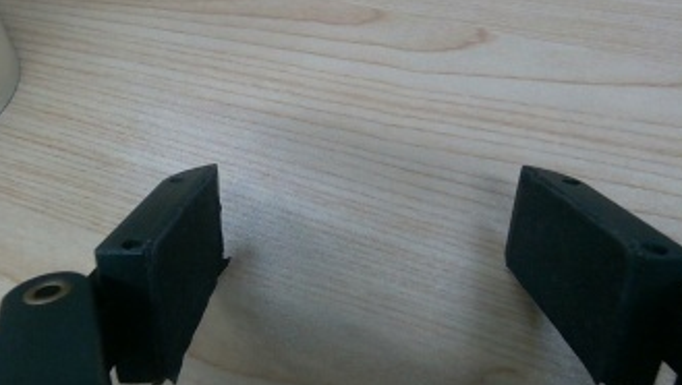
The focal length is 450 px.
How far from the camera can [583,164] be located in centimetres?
11.9

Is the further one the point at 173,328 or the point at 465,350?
the point at 465,350

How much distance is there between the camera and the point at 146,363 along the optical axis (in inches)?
2.60

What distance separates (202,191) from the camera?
0.081m

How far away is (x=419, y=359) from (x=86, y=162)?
0.326 ft

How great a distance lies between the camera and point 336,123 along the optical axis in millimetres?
125

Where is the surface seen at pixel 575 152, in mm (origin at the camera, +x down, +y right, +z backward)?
(-11, 61, -120)

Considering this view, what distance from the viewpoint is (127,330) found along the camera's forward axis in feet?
0.211

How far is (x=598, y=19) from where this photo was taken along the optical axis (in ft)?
0.470

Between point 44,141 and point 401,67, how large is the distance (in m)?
0.105

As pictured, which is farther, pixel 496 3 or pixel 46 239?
pixel 496 3

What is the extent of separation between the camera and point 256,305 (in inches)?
4.01

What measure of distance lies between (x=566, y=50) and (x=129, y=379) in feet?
0.464

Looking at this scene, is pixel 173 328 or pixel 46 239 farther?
pixel 46 239

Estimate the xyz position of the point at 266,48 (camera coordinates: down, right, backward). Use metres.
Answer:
(-0.045, -0.023, -0.139)

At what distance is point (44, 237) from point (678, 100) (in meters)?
0.173

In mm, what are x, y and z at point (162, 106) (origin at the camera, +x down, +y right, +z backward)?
(-25, -52, -129)

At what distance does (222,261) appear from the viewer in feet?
0.346

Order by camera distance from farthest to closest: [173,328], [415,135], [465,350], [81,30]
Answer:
[81,30] → [415,135] → [465,350] → [173,328]

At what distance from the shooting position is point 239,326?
10.0 centimetres

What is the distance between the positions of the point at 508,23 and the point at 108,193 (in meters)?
0.129

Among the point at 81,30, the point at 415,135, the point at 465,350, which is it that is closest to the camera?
the point at 465,350

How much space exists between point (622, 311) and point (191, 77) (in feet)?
0.396
